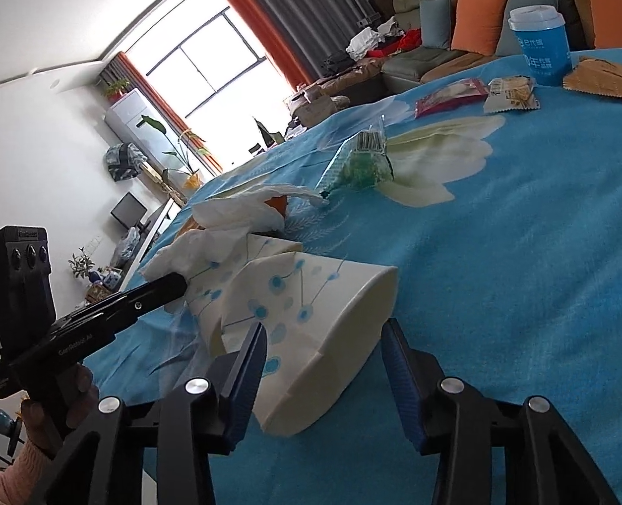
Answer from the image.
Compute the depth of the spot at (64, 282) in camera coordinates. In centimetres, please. 168.7 cm
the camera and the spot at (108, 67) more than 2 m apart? yes
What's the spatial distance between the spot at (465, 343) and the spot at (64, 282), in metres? 2.458 m
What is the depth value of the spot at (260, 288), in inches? 6.2 in
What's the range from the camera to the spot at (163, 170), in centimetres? 310.3 cm
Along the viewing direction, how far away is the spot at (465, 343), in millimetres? 111 mm
